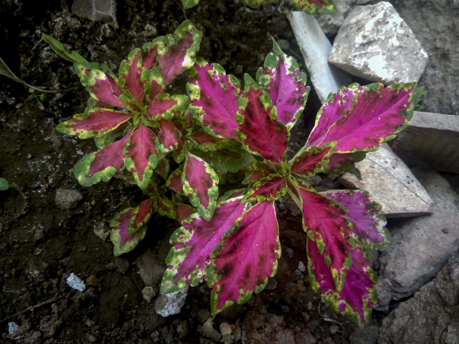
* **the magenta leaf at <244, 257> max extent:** 8 cm
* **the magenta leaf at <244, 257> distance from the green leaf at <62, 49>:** 22 cm
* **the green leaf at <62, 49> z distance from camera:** 32 cm
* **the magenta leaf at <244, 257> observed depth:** 24 cm
